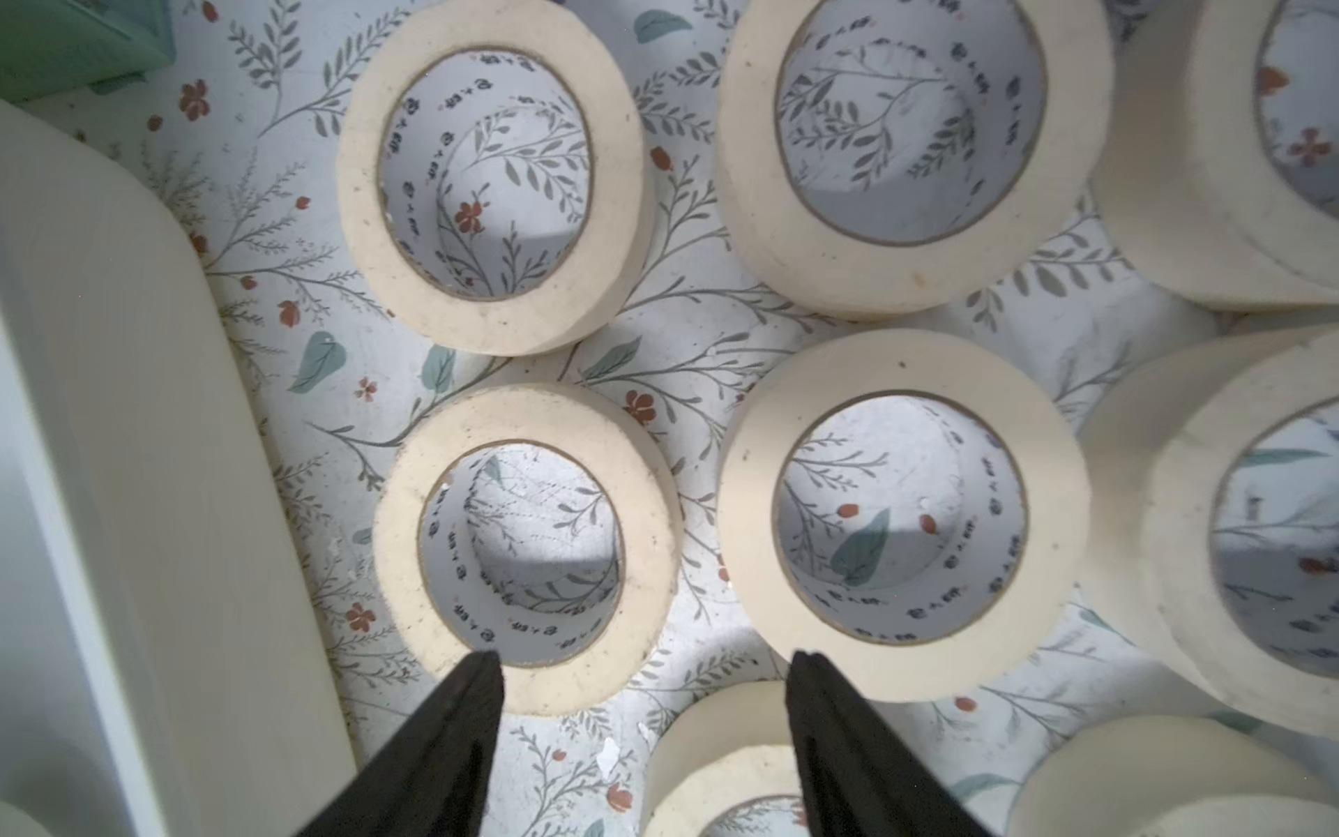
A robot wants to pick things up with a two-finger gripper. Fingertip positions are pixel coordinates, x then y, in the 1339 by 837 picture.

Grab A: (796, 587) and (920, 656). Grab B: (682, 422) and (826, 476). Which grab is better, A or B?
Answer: B

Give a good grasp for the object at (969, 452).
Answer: [[909, 441], [987, 340]]

